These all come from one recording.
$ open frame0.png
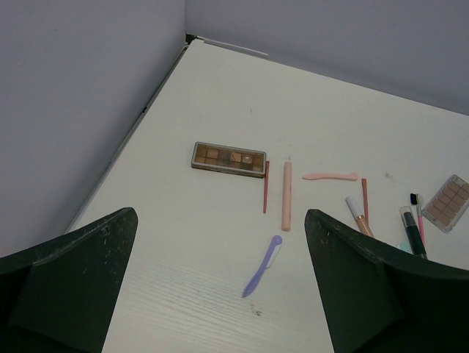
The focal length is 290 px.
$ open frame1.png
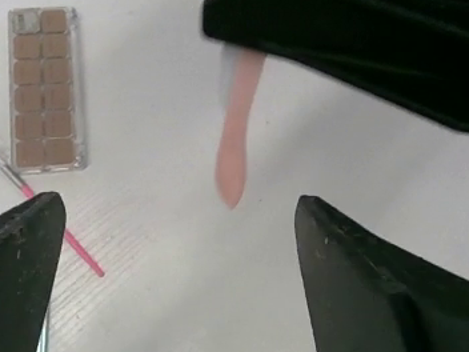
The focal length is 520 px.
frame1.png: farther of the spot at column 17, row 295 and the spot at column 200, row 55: spot at column 200, row 55
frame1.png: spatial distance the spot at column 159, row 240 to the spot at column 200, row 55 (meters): 0.151
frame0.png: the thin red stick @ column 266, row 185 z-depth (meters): 0.489
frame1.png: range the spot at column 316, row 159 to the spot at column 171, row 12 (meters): 0.167
